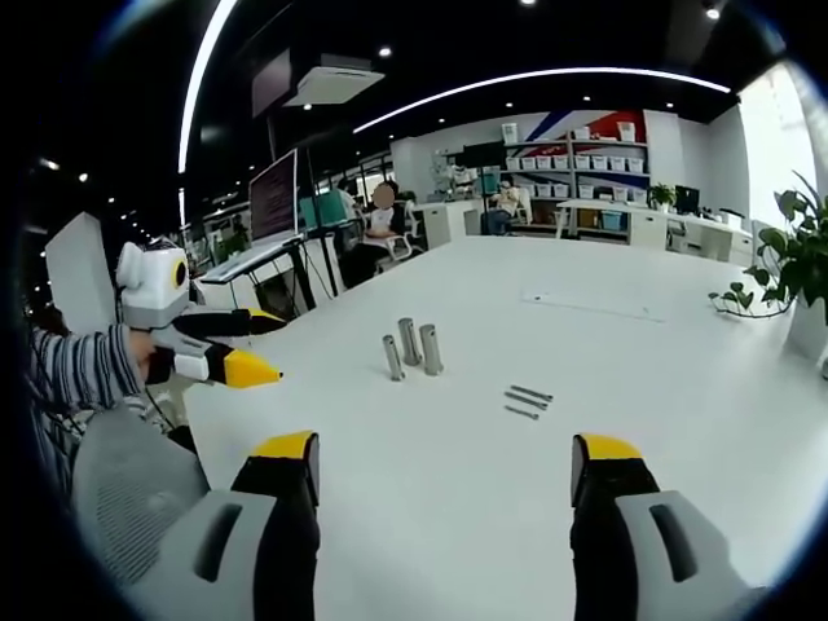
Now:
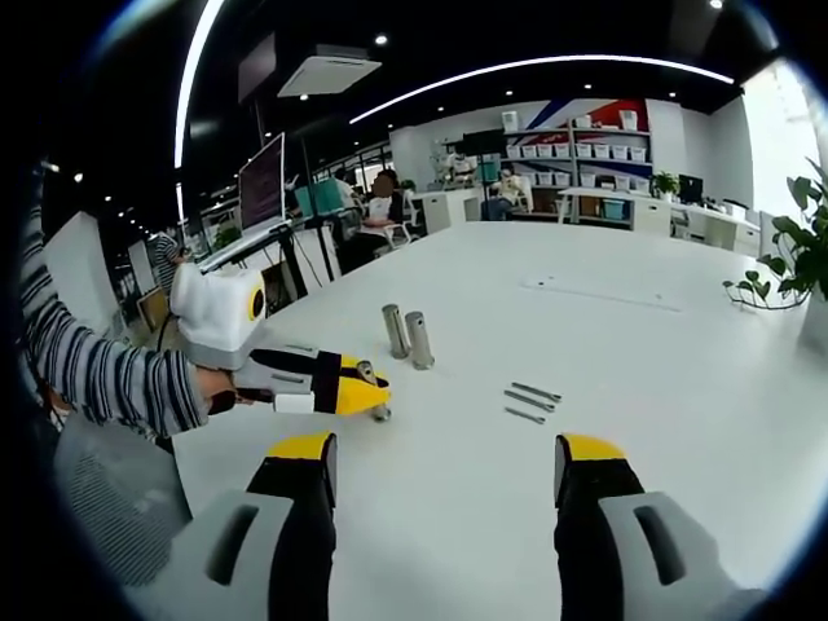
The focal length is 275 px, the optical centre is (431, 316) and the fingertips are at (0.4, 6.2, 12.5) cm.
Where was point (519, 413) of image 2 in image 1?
[517, 410]
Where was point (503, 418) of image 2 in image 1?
[503, 418]
